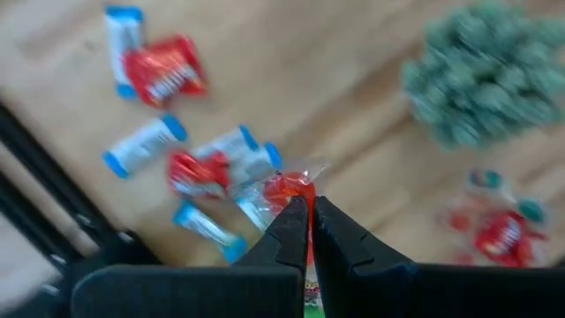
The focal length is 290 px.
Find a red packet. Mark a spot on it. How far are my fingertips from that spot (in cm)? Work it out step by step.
Where the fingertips would meet: pixel (310, 211), depth: about 11.0 cm
Red packet: pixel (163, 67), depth: about 32.0 cm
Forward = object depth - fingertip depth = 32.0 - 11.0 = 21.0 cm
Right of the fingertips: about -14.6 cm
Down from the fingertips: about -12.5 cm
Total distance = sqrt(forward^2 + right^2 + down^2) = sqrt(21.0^2 + (-14.6)^2 + (-12.5)^2) = 28.5 cm
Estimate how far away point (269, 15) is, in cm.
33.6
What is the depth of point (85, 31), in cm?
31.6
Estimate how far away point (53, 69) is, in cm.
31.9
